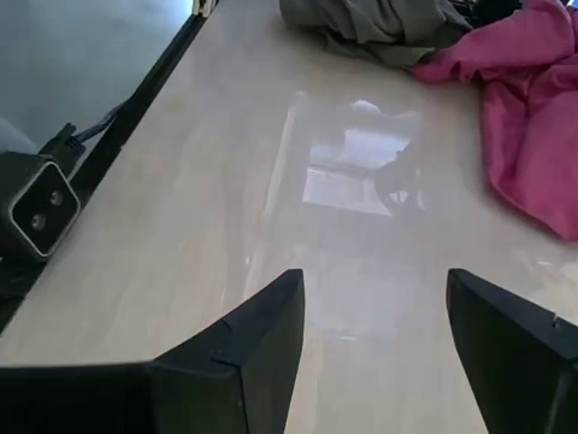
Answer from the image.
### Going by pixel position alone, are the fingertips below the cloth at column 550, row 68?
yes

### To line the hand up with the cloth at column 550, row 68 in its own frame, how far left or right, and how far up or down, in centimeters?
21.4 cm right, 6.0 cm up

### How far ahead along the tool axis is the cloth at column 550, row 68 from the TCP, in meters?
0.353 m

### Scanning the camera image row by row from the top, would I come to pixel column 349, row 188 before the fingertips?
yes

